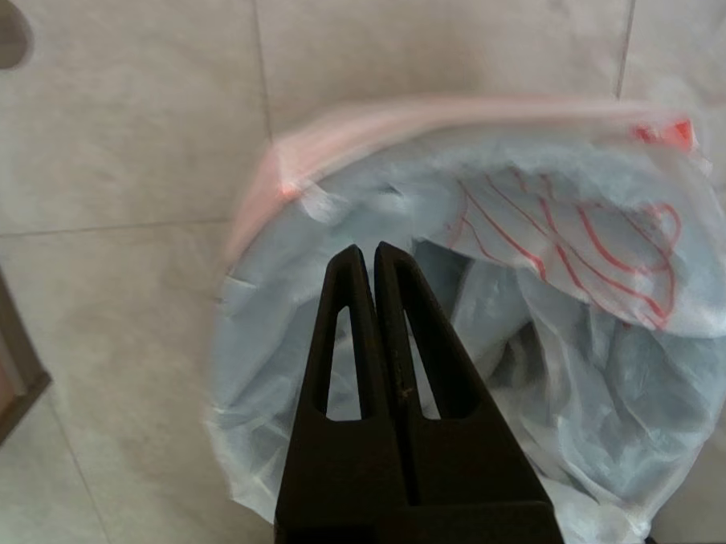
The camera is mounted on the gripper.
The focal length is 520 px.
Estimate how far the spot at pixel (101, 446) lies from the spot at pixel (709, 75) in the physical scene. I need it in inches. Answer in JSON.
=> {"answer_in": 29.6}
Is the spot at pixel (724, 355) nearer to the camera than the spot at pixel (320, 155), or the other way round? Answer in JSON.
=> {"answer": "spot at pixel (320, 155)"}
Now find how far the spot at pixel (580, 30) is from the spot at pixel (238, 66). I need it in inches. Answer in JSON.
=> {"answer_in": 11.2}
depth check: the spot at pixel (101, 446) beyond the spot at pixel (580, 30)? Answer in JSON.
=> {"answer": true}
